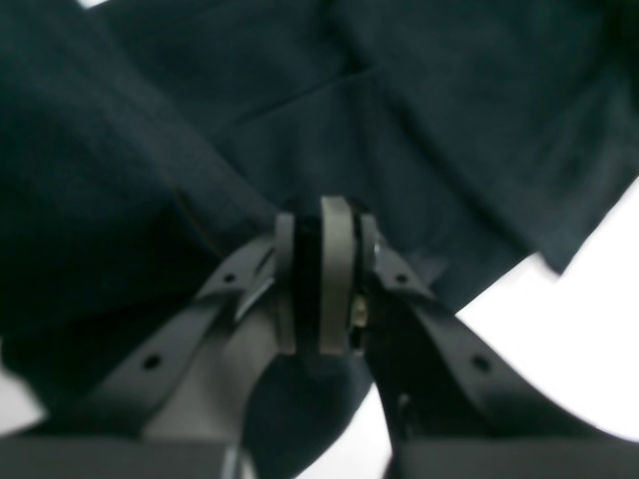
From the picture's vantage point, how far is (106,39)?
0.478 ft

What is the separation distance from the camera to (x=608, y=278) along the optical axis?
21.9cm

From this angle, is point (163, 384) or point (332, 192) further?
point (332, 192)

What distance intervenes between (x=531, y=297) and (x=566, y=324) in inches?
1.24

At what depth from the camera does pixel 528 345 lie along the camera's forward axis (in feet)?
0.686

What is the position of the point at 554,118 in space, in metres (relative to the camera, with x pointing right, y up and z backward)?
(0.131, 0.067, -0.199)

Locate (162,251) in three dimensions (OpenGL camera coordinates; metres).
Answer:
(-0.058, -0.004, -0.134)

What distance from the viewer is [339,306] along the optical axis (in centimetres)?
9.7

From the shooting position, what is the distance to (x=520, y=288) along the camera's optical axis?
0.205 metres

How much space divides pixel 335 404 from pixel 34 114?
0.516ft

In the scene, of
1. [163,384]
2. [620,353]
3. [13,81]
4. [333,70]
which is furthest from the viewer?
[620,353]

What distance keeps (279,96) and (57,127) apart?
0.085 meters

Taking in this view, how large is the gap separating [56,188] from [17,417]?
0.101 m

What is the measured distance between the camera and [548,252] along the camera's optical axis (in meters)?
0.199

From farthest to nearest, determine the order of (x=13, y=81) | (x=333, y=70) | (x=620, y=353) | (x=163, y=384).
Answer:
1. (x=620, y=353)
2. (x=333, y=70)
3. (x=13, y=81)
4. (x=163, y=384)

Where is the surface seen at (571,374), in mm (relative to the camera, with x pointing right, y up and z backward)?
(155, -83, -219)

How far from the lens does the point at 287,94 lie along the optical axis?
0.162 m

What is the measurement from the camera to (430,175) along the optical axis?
0.183 meters

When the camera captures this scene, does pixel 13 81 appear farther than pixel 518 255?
No

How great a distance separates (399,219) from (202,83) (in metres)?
0.109

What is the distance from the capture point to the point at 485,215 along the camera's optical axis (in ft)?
0.628

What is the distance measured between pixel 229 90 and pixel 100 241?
8.1 cm
